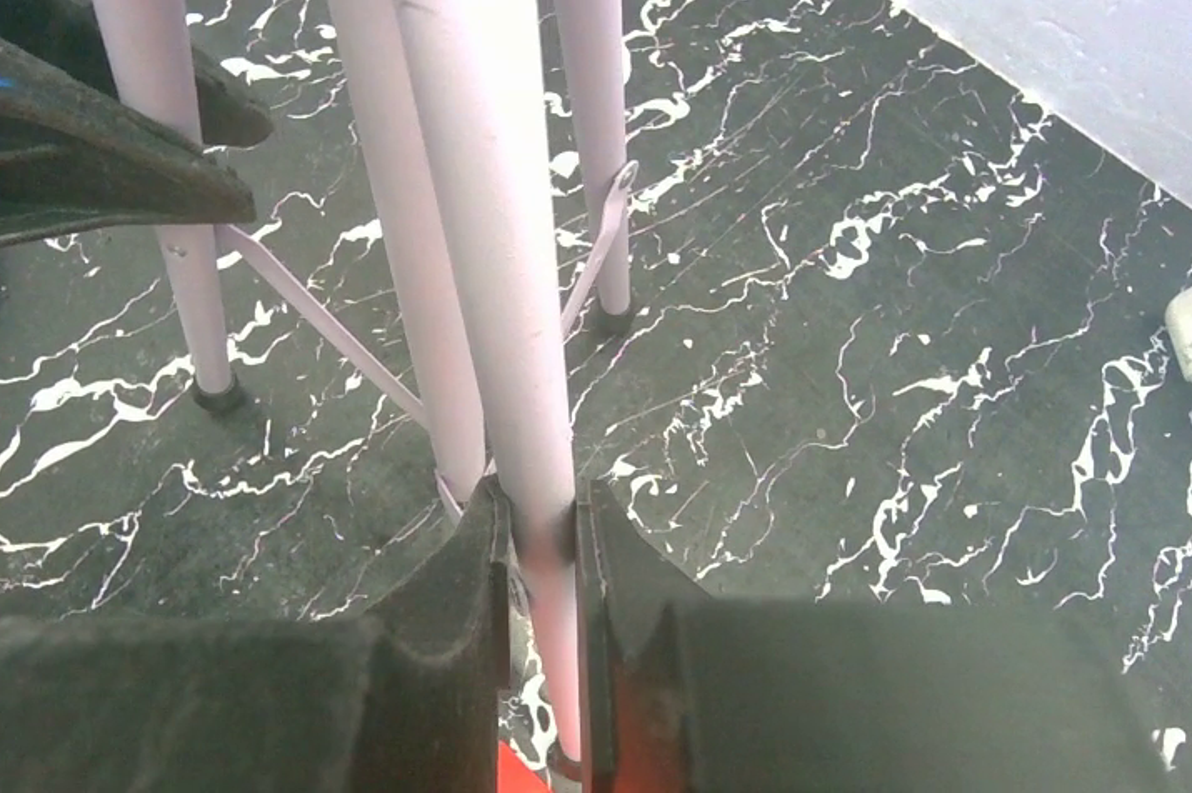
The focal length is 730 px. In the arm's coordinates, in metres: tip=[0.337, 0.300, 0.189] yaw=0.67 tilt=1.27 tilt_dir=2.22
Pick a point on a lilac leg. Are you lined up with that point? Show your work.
Lilac leg: at (465, 30)
Spot straight below the gripper: (554, 492)
Gap right in the picture ≈ -0.017 m
Gap up in the picture ≈ 0.021 m
Picture right, in the arm's axes = (cos(yaw), sin(yaw)) = (cos(0.67), sin(0.67)) = (0.784, 0.621)
Picture up, in the arm's axes = (-sin(yaw), cos(yaw)) = (-0.621, 0.784)
Move = gap right · picture right + gap up · picture up = -0.017 · (0.784, 0.621) + 0.021 · (-0.621, 0.784) = (-0.026, 0.006) m
New position = tip + move = (0.337, 0.300) + (-0.026, 0.006) = (0.311, 0.306) m
Length of the move = √((-0.026)² + 0.006²) = 0.027 m
Lined up (within 0.02 m)? 0.027 ≥ 0.02, so no
